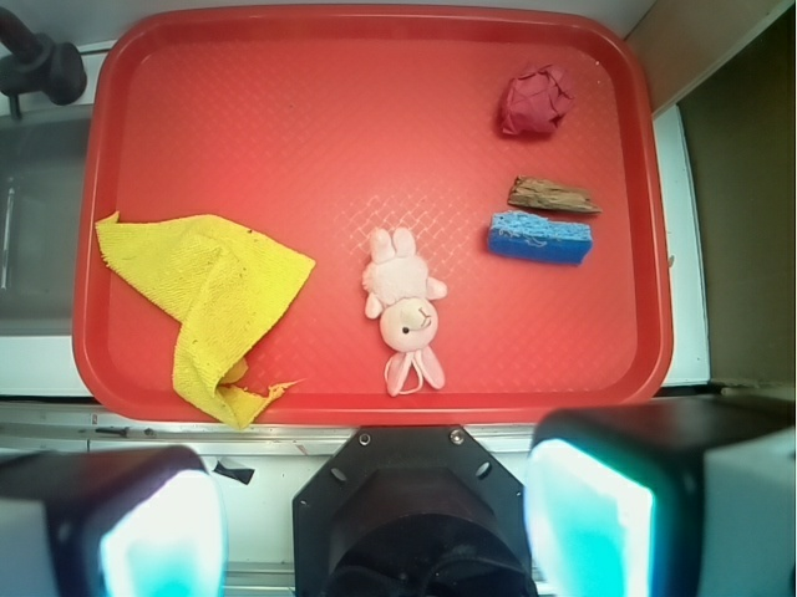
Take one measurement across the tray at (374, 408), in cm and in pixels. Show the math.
Physical size ≈ 40.9 cm
Edges: (81, 215), (661, 215)
Size in the image = 661 - 81 = 580 px
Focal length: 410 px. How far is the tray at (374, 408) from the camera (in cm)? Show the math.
Distance = focal length * physical size / size in the image = 410 * 40.9 / 580 = 28.9 cm
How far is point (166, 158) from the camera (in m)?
0.289
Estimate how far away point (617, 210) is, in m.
0.300
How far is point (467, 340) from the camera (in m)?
0.287
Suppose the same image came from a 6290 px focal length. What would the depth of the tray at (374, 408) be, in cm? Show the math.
Distance = focal length * physical size / size in the image = 6290 * 40.9 / 580 = 443.6 cm
